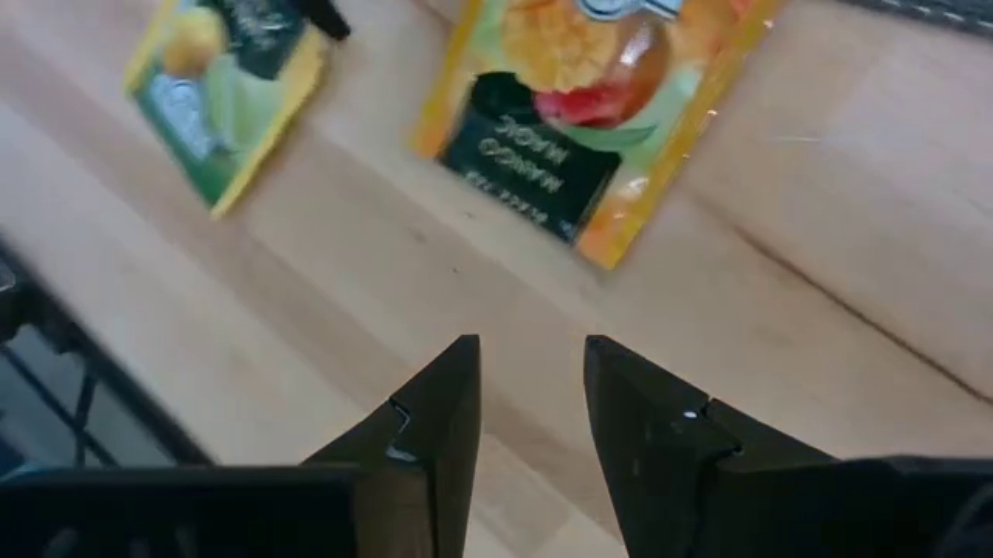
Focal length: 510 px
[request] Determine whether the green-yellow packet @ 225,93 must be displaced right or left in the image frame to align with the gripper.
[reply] right
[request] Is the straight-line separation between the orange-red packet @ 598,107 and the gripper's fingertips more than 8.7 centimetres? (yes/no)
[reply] no
